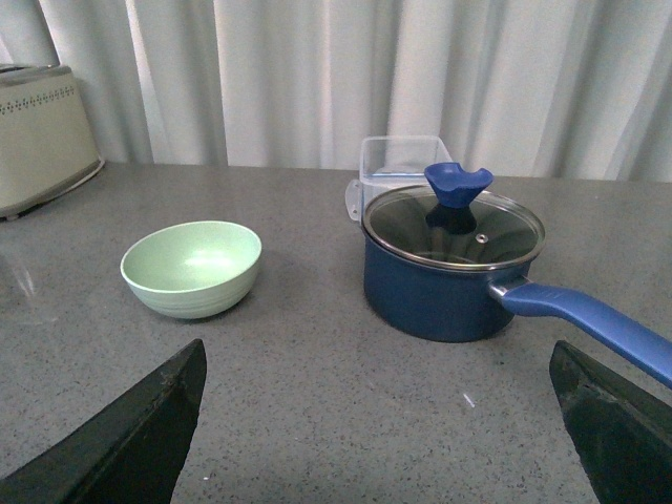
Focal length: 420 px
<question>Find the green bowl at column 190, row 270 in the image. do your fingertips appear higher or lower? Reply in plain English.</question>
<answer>The fingertips are lower in the image.</answer>
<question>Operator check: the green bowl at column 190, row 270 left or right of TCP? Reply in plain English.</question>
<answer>Left, as far as I can tell.</answer>
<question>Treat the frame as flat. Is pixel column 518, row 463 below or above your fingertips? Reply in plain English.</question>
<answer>Pixel column 518, row 463 appears below the fingertips in the frame.</answer>
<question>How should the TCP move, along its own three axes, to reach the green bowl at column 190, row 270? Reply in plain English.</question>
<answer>Shift 17.0 cm to the left, 17.4 cm down and 31.4 cm forward.</answer>
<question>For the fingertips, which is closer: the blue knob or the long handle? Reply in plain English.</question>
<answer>The long handle.</answer>
